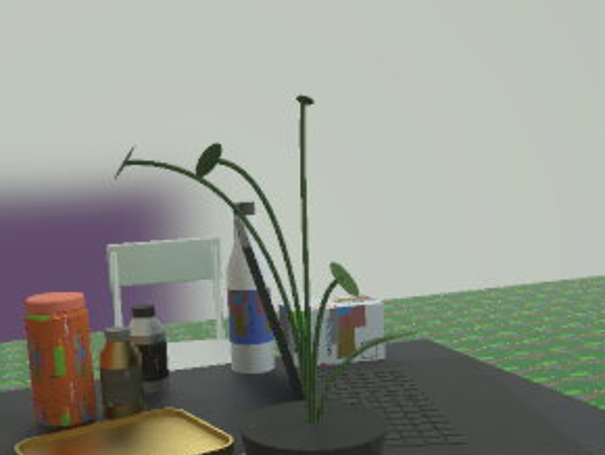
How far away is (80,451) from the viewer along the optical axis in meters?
0.749

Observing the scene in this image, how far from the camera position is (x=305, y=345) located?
21.47 inches

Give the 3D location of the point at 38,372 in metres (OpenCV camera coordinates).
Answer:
(-0.294, 0.162, 0.818)

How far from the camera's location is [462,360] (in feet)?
3.374

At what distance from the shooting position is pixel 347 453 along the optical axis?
0.506 metres

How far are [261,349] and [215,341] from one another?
6.083 ft

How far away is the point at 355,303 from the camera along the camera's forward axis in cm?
108.3

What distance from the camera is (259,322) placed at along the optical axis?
1.034 meters

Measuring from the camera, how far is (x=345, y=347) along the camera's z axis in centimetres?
107.1

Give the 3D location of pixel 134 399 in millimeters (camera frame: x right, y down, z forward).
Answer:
(-193, 199, 861)

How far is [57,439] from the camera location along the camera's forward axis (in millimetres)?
783

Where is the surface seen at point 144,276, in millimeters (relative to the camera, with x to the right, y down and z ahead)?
(-584, 182, 2804)

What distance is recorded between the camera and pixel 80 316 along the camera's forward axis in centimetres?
83.1
